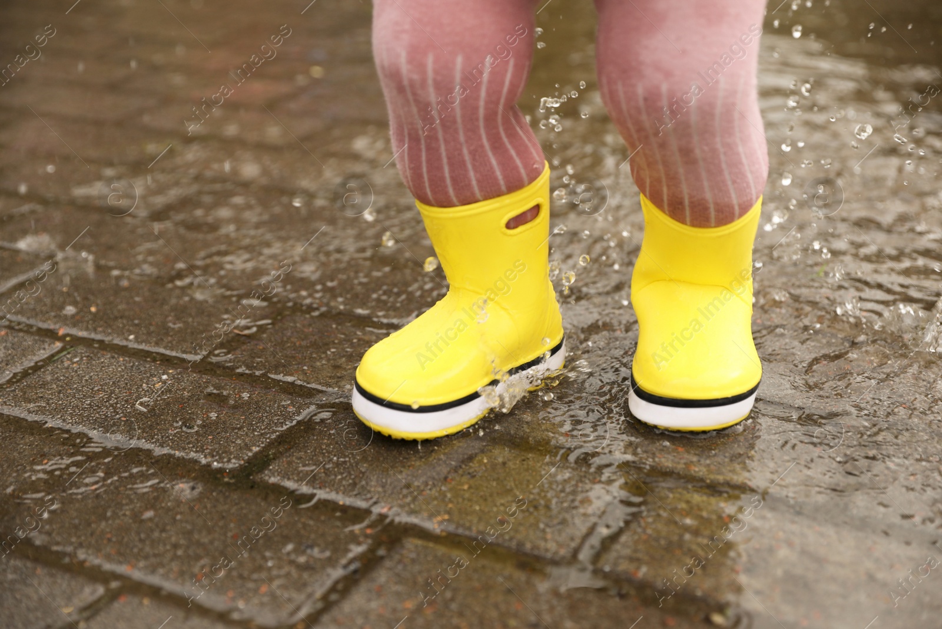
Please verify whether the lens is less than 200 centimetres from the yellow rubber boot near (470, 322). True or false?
True.
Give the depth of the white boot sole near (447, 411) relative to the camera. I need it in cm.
Around 81.0 centimetres.
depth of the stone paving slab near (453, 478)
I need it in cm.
Around 77.8 centimetres.
